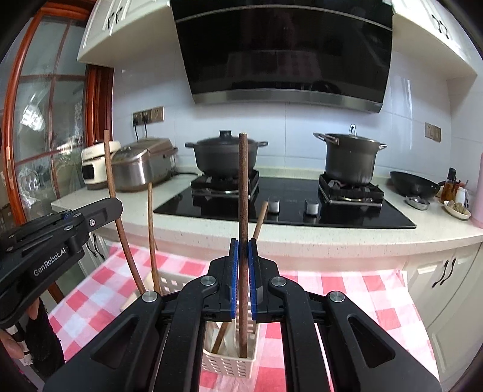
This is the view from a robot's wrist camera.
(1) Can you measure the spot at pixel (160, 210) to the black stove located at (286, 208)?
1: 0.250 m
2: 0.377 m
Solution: 2
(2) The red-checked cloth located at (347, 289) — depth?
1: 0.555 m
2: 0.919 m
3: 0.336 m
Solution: 3
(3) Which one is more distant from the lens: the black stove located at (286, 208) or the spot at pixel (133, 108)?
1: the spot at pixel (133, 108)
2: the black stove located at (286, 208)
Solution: 1
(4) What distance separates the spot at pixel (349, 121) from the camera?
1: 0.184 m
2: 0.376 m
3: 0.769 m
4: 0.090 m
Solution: 3
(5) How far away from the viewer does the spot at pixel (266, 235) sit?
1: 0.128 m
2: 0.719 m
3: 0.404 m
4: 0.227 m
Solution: 3
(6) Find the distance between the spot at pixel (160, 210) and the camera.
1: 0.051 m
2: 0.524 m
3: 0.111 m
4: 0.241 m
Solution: 2
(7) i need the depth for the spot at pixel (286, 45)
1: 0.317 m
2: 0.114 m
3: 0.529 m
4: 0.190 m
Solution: 3
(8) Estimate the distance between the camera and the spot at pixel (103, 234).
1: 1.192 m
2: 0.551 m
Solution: 2
